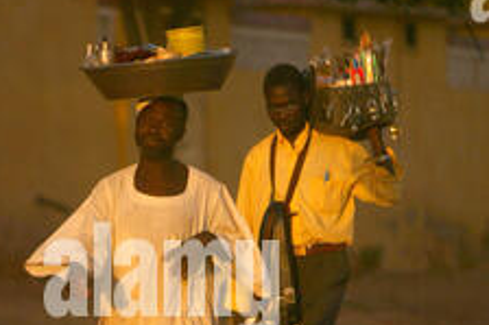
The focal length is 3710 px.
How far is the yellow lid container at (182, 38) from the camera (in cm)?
1354.7
